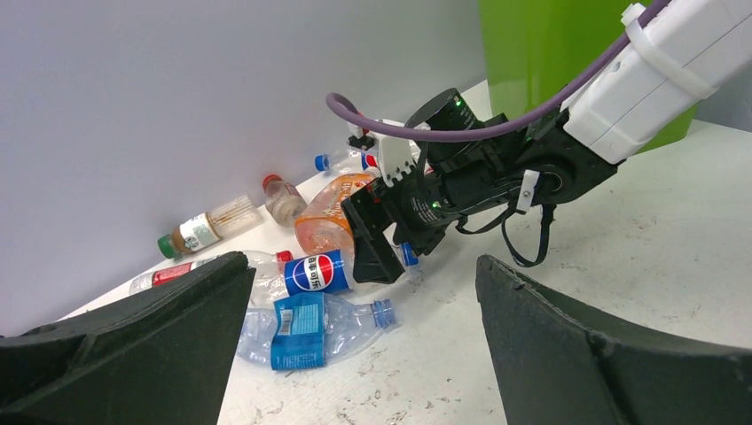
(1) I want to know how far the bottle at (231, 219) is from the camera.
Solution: 65.1 centimeters.
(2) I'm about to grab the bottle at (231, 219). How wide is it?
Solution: Close to 5.4 centimeters.
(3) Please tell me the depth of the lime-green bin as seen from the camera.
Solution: I'd estimate 44.8 centimeters.
